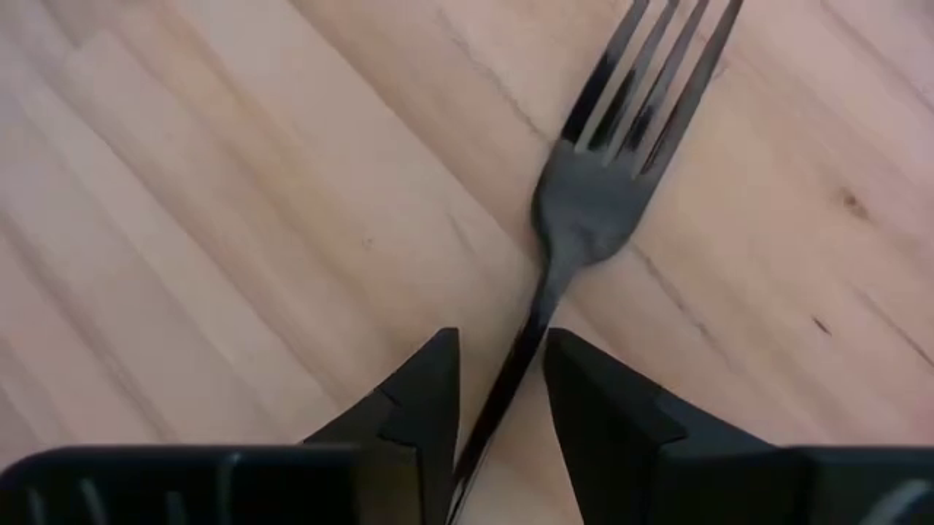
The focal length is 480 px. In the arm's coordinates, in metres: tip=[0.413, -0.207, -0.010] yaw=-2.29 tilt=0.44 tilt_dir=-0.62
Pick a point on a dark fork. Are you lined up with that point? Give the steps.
Dark fork: pixel (584, 234)
Where the gripper would land: (508, 345)
Error right in the image ≈ 0.014 m
Error up in the image ≈ 0.023 m
Image right, in the arm's axes = (cos(yaw), sin(yaw)) = (cos(-2.29), sin(-2.29)) = (-0.659, -0.752)
Image up, in the arm's axes = (-sin(yaw), cos(yaw)) = (0.752, -0.659)
Move = error right × image right + error up × image up = 0.014 × (-0.659, -0.752) + 0.023 × (0.752, -0.659) = (0.008, -0.026) m
New position = tip + move = (0.413, -0.207) + (0.008, -0.026) = (0.421, -0.233) m
Distance to move = √(0.008² + (-0.026)²) = 0.027 m
Lined up (within 0.02 m)? 0.027 ≥ 0.02, so no
